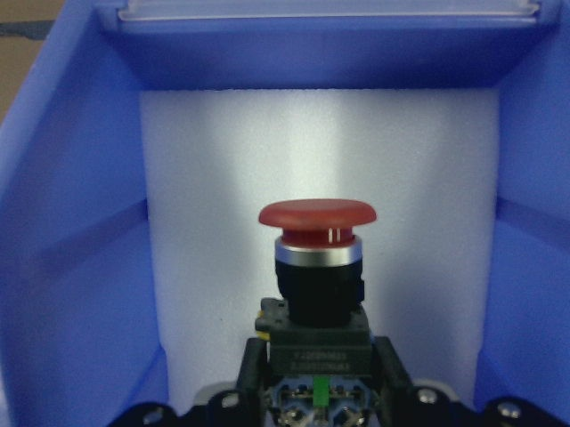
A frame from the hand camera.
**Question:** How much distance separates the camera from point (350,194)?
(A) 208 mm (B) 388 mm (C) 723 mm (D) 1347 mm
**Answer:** (A) 208 mm

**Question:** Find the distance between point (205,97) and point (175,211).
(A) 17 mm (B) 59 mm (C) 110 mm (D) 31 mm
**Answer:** (B) 59 mm

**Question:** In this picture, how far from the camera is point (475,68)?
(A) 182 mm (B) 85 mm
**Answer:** (A) 182 mm

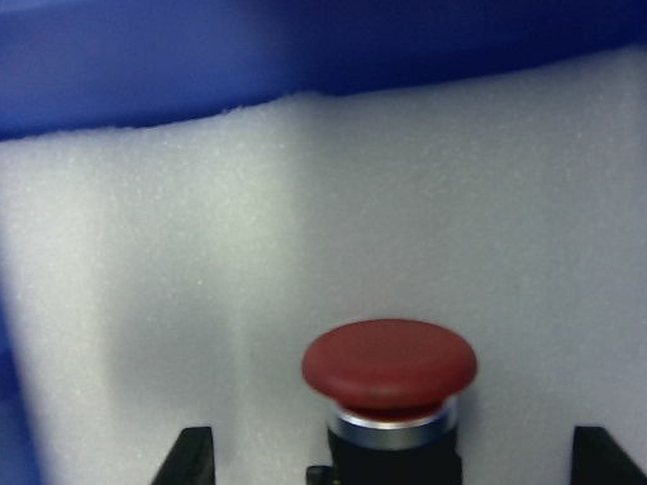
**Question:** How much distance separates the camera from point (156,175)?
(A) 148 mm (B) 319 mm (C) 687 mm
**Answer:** (A) 148 mm

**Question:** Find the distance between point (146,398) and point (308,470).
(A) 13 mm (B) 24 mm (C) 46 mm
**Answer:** (C) 46 mm

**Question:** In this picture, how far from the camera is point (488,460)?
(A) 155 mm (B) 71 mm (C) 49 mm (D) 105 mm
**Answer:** (A) 155 mm

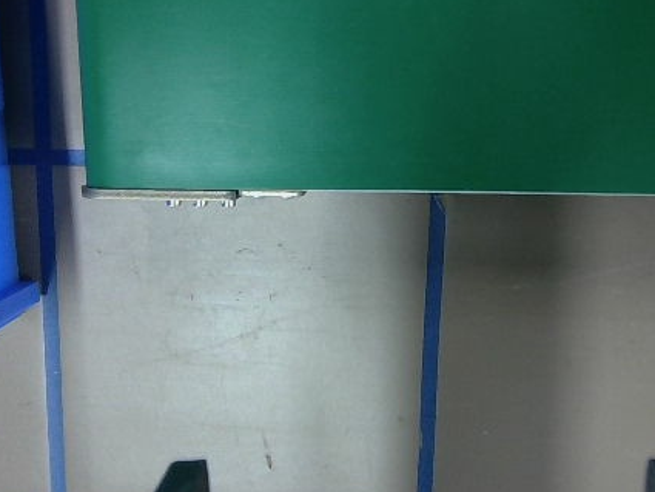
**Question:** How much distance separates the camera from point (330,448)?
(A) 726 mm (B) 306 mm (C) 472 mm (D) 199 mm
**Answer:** (C) 472 mm

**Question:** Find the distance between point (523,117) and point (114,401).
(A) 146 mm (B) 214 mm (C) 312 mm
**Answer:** (C) 312 mm

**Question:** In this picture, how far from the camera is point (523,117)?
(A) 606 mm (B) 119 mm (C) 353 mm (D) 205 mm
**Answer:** (C) 353 mm

